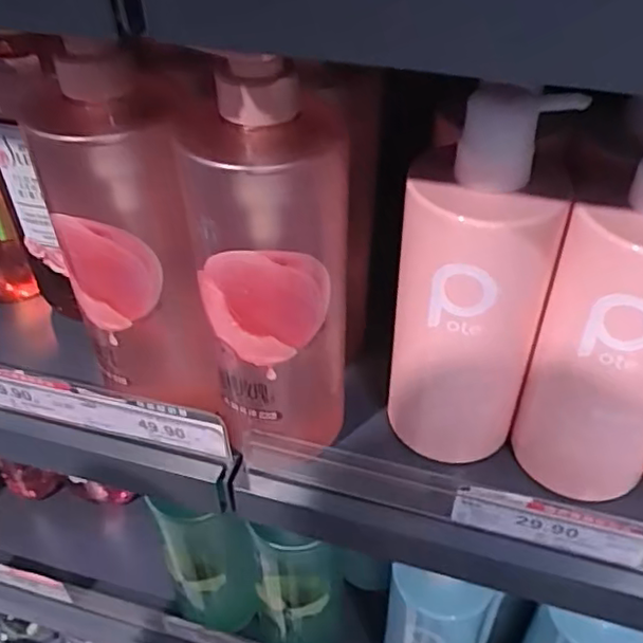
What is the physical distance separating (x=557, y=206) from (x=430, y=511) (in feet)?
0.610

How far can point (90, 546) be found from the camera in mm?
804

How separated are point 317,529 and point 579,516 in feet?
0.497

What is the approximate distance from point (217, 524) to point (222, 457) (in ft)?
0.511

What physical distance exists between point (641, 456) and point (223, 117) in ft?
0.917

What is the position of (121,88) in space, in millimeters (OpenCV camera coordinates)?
(-93, -108, 311)

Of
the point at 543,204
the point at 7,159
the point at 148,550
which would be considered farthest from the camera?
the point at 148,550

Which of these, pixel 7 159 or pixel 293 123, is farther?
pixel 7 159

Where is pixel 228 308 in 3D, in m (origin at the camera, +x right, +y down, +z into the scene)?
(-0.045, -0.006, 0.329)

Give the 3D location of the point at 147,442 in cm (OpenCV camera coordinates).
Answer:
(-11.1, 7.7, 42.6)

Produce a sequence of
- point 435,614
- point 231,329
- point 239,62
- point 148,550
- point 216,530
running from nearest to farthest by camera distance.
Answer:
point 239,62 < point 231,329 < point 435,614 < point 216,530 < point 148,550

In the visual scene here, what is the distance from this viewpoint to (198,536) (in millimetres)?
550

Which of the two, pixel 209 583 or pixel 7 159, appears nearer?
pixel 7 159

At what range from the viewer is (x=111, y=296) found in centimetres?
35.5

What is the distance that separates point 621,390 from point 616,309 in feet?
0.153

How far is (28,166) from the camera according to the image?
16.46 inches

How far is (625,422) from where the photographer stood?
341 millimetres

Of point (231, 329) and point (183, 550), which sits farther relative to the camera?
point (183, 550)

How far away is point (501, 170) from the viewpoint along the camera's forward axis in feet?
1.021

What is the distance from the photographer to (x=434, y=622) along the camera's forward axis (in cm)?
50.1

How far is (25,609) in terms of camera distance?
2.320ft

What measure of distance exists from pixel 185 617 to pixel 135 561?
0.632 feet

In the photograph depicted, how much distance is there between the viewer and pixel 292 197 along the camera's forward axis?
30.2cm
